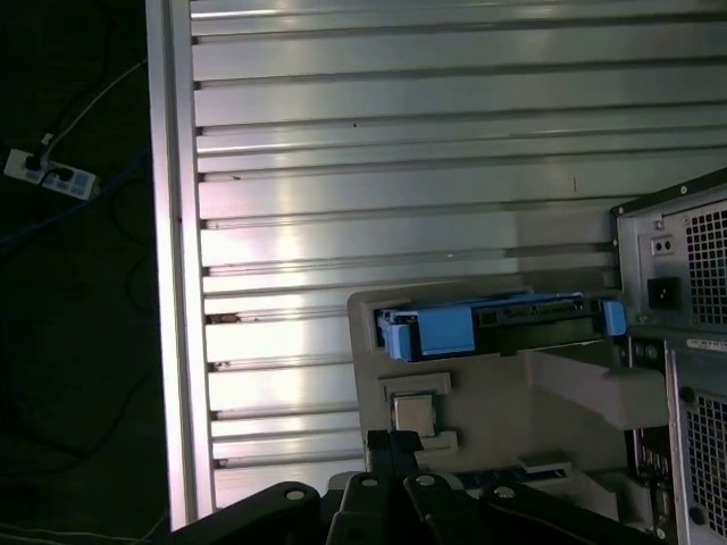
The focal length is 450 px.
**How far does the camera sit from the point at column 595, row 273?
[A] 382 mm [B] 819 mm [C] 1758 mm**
[A] 382 mm

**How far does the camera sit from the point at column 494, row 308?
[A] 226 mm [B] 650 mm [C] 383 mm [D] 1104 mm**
[A] 226 mm

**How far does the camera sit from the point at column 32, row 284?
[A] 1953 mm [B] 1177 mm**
[B] 1177 mm

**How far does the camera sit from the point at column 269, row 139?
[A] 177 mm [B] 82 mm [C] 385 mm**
[C] 385 mm

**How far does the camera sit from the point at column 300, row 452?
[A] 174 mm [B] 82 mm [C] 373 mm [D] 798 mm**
[C] 373 mm

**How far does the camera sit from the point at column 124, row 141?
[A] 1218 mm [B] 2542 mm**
[A] 1218 mm

